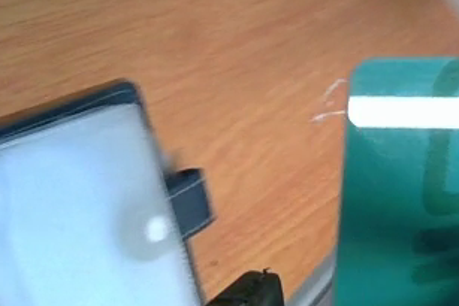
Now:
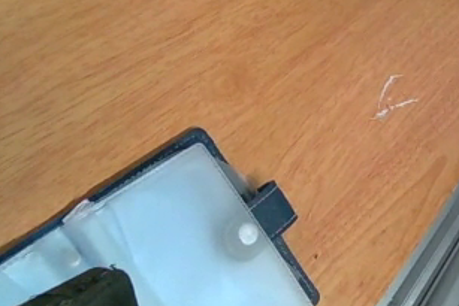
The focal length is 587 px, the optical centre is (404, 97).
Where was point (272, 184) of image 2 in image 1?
[197, 173]
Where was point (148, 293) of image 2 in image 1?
[16, 281]
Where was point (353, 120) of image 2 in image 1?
[291, 117]
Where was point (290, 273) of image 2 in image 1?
[188, 283]
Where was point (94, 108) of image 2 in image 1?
[12, 21]
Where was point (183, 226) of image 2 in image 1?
[84, 202]
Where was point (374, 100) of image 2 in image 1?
[316, 101]
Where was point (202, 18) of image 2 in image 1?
out of view
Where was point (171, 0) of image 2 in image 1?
out of view
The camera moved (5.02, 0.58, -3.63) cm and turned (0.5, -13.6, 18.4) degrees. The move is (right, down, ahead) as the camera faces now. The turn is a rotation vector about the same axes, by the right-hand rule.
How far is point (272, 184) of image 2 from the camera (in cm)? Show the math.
Match in image 1: (197, 173)
Lens distortion: small
With the camera's turn undone = (197, 173) rotated by (-0.5, 13.6, -18.4) degrees = (375, 212)
Parallax in x = 375 − 272 = 103 px
Pixels from centre = 375 − 404 = -29 px
Depth = (focal length × move right − pixels from centre × move ahead) ÷ parallax = (587 × 5.02 − (-29) × (-3.63)) ÷ 103 = (2946.74 − 105.27) ÷ 103 = 2841.47 ÷ 103 = 27.6 cm
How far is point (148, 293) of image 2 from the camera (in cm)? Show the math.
Match in image 1: (16, 281)
Lens distortion: too large to triangulate
Depth by eye ≈ 22.3 cm
